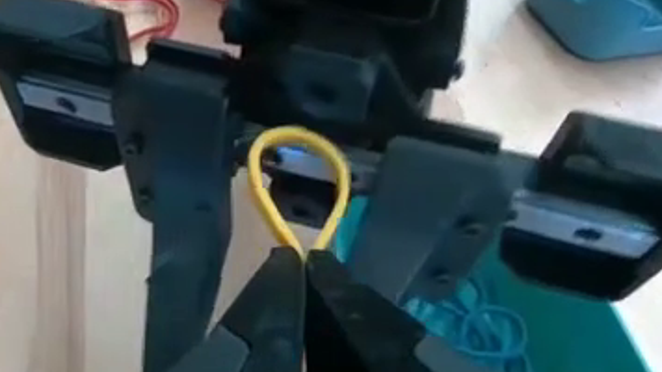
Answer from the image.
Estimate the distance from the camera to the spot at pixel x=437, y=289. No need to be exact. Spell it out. Sixteen centimetres
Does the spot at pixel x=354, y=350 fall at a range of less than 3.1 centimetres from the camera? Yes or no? No
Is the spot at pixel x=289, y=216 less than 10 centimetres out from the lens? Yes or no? No
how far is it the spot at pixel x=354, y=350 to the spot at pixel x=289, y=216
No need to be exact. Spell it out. Ten centimetres
